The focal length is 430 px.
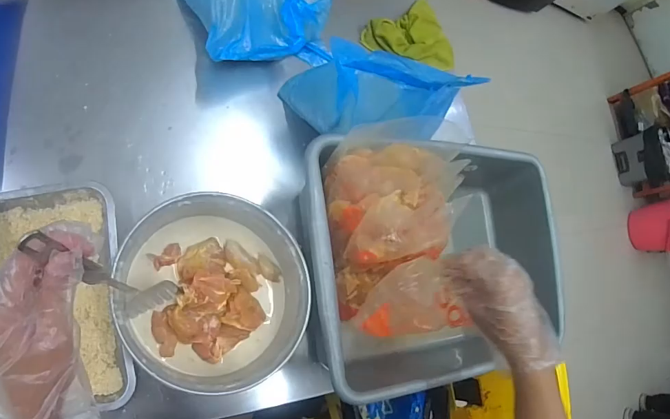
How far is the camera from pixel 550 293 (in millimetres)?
689

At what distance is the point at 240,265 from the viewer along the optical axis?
1.797 ft

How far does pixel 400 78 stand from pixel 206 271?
0.361 m

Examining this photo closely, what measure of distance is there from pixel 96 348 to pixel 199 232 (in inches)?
8.46

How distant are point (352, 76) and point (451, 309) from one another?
320 millimetres

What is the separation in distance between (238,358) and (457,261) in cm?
30.2

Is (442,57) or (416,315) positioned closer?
(416,315)

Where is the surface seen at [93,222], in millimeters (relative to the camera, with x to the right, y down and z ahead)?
(-336, 8, 525)

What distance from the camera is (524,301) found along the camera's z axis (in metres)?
0.416

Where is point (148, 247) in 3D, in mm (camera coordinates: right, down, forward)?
(-241, 45, 513)

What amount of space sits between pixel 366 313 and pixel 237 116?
373 mm

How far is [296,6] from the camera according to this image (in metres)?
0.637

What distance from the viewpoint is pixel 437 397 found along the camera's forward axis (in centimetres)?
110.2

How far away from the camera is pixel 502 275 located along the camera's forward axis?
42.1 centimetres

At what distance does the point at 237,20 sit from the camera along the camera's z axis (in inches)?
24.06

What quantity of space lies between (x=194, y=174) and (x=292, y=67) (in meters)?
0.267

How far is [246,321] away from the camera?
1.711ft

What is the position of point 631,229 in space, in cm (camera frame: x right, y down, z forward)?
(240.7, 3.7, 280.8)

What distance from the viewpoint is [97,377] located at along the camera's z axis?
0.470m
